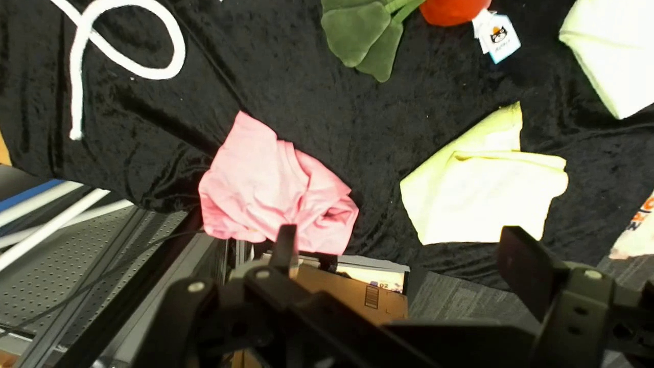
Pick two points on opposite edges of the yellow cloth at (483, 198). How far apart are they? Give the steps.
Physical size ≈ 20.1 cm
Edge pixels: (421, 242), (546, 155)
Size in pixels = √((546 - 421)² + (242 - 155)²) = 152 px
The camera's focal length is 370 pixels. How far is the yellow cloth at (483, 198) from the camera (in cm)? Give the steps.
Depth = focal length × physical size / size in pixels = 370 × 20.1 / 152 = 48.9 cm
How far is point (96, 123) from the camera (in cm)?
57.9
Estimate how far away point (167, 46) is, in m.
0.498
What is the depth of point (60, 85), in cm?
55.6
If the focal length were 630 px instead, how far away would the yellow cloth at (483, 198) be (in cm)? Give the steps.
Depth = focal length × physical size / size in pixels = 630 × 20.1 / 152 = 83.3 cm
